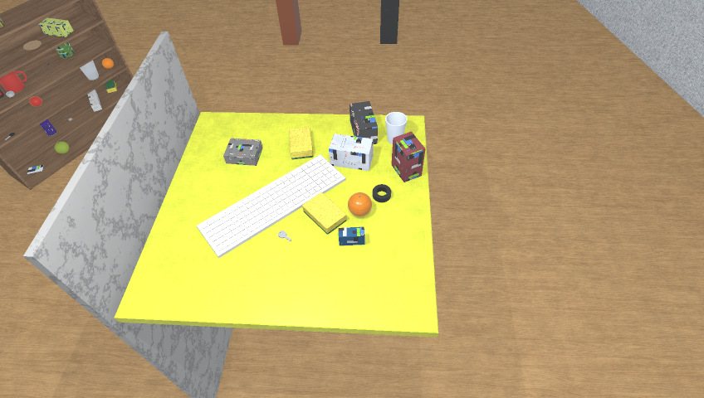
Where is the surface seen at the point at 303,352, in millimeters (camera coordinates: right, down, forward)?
(-215, 683, 1931)

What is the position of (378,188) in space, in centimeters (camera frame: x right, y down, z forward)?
(7.7, -3.1, 128.6)

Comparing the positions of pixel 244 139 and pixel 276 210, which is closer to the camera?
pixel 276 210

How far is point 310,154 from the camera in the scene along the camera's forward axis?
54.60 inches

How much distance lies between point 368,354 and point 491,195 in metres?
1.142

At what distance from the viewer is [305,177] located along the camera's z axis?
4.337ft

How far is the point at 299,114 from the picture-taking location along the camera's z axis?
5.023ft

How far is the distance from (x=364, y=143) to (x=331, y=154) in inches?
4.20

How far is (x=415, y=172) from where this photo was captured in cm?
130.5

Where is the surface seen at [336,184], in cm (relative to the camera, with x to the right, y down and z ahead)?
(-4.6, -4.4, 131.5)

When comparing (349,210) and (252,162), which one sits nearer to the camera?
(349,210)

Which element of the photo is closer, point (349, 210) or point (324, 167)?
point (349, 210)

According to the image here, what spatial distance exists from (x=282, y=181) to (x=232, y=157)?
190 mm

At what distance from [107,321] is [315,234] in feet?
1.829

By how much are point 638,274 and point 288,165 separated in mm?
1825

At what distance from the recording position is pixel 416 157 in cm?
125.3

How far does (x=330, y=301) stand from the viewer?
3.558 ft

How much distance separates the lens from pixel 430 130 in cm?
280.4

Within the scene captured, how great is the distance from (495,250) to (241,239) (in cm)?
147.5

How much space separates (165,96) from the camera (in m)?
1.324

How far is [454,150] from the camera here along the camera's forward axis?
8.813ft
